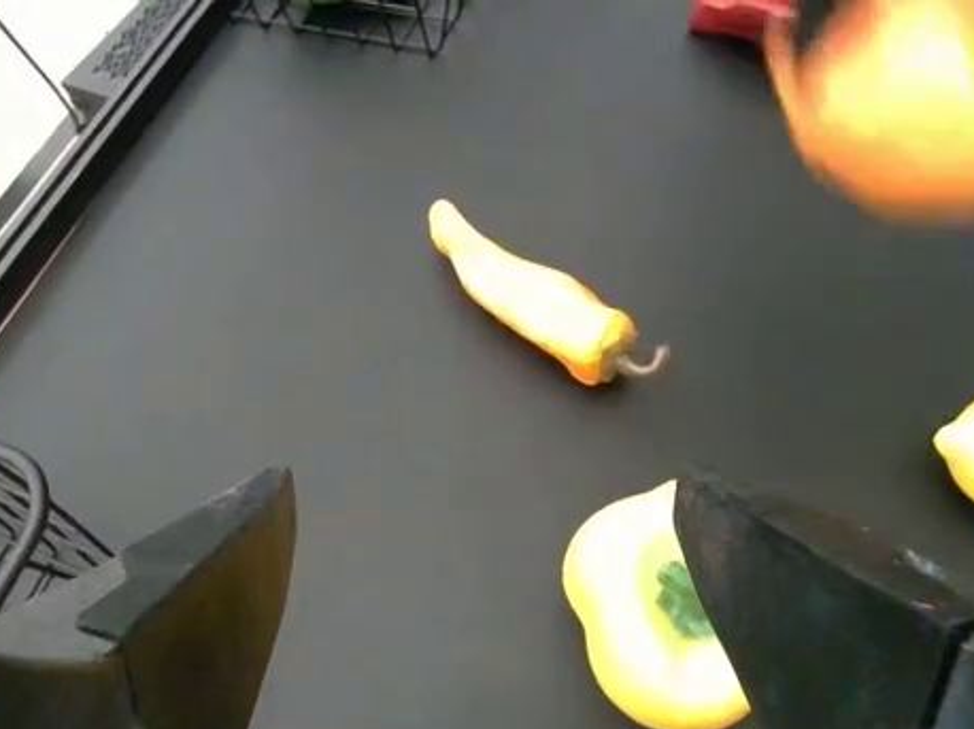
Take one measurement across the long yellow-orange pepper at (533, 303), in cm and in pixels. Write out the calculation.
Actual span ≈ 3.4 cm
Edges: (513, 330), (558, 271)
Span in the image = √((558 - 513)² + (330 - 271)²) = 74 px
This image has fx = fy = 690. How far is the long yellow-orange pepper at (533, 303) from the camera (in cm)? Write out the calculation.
Depth = focal length × actual span / span in the image = 690 × 3.4 / 74 = 31.7 cm
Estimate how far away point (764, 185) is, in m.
0.36
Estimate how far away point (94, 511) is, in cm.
32.3
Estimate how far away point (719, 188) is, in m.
0.36
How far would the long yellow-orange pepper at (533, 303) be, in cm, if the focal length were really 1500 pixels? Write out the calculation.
Depth = focal length × actual span / span in the image = 1500 × 3.4 / 74 = 68.9 cm
